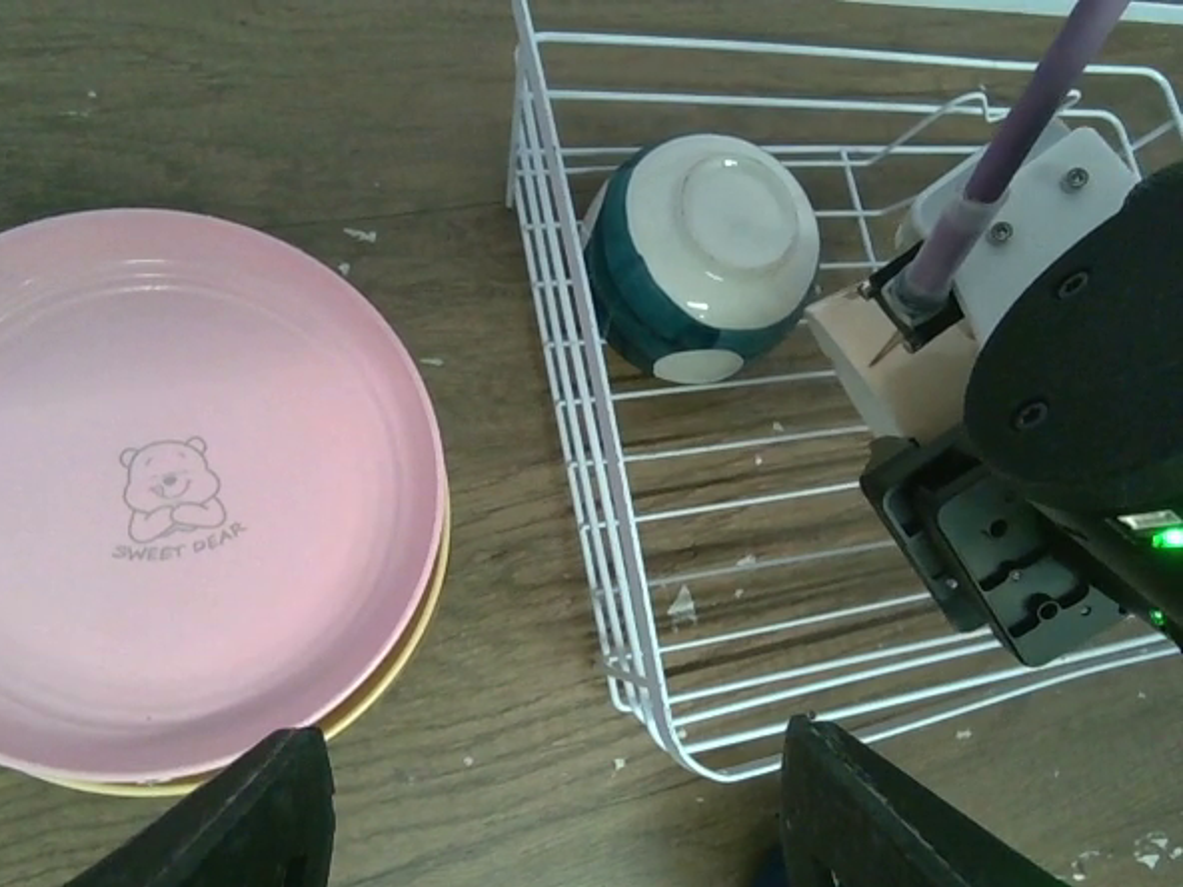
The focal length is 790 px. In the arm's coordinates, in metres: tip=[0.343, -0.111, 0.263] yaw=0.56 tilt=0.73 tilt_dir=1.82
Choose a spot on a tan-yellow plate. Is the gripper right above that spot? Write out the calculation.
Tan-yellow plate: pixel (346, 714)
Going straight down, the gripper lands at: (399, 716)
Error right in the image ≈ -0.022 m
Error up in the image ≈ 0.002 m
Image right, in the arm's axes = (cos(yaw), sin(yaw)) = (cos(0.56), sin(0.56)) = (0.847, 0.531)
Image up, in the arm's axes = (-sin(yaw), cos(yaw)) = (-0.531, 0.847)
Move = error right × image right + error up × image up = -0.022 × (0.847, 0.531) + 0.002 × (-0.531, 0.847) = (-0.020, -0.010) m
New position = tip + move = (0.343, -0.111) + (-0.020, -0.010) = (0.323, -0.121) m
Length of the move = √((-0.020)² + (-0.010)²) = 0.022 m
Lined up (within 0.02 m)? 0.022 ≥ 0.02, so no
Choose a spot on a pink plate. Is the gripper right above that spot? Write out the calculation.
Pink plate: pixel (176, 478)
Going straight down, the gripper lands at: (399, 716)
Error right in the image ≈ -0.089 m
Error up in the image ≈ 0.088 m
Image right, in the arm's axes = (cos(yaw), sin(yaw)) = (cos(0.56), sin(0.56)) = (0.847, 0.531)
Image up, in the arm's axes = (-sin(yaw), cos(yaw)) = (-0.531, 0.847)
Move = error right × image right + error up × image up = -0.089 × (0.847, 0.531) + 0.088 × (-0.531, 0.847) = (-0.122, 0.027) m
New position = tip + move = (0.343, -0.111) + (-0.122, 0.027) = (0.221, -0.084) m
Length of the move = √((-0.122)² + 0.027²) = 0.125 m
Lined up (within 0.02 m)? 0.125 ≥ 0.02, so no
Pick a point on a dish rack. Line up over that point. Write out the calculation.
Dish rack: pixel (758, 600)
Going straight down, the gripper lands at: (399, 716)
Error right in the image ≈ 0.173 m
Error up in the image ≈ 0.052 m
Image right, in the arm's axes = (cos(yaw), sin(yaw)) = (cos(0.56), sin(0.56)) = (0.847, 0.531)
Image up, in the arm's axes = (-sin(yaw), cos(yaw)) = (-0.531, 0.847)
Move = error right × image right + error up × image up = 0.173 × (0.847, 0.531) + 0.052 × (-0.531, 0.847) = (0.119, 0.136) m
New position = tip + move = (0.343, -0.111) + (0.119, 0.136) = (0.462, 0.025) m
Length of the move = √(0.119² + 0.136²) = 0.181 m
Lined up before the move (within 0.02 m)? 0.181 ≥ 0.02, so no
